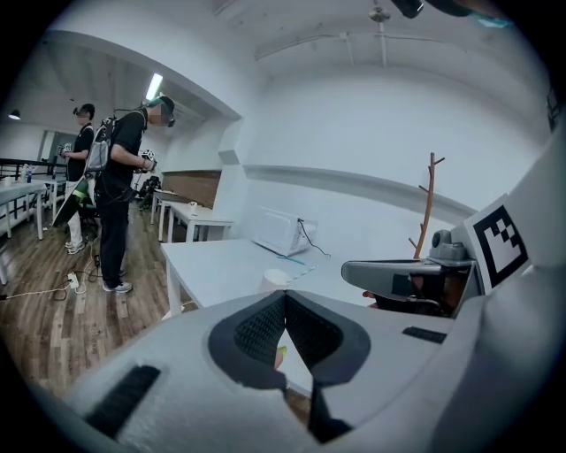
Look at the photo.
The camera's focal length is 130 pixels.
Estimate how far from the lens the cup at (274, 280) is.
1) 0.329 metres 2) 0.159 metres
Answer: 1) 0.329 metres
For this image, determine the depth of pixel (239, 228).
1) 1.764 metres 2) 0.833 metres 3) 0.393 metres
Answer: 1) 1.764 metres
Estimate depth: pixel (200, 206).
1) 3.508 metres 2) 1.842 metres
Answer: 2) 1.842 metres
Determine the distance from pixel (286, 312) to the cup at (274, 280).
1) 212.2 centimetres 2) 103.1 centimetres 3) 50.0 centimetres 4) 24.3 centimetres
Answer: 4) 24.3 centimetres
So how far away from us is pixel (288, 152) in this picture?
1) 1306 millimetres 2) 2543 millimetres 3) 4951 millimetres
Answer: 1) 1306 millimetres
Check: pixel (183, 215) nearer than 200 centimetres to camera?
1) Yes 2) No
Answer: 1) Yes
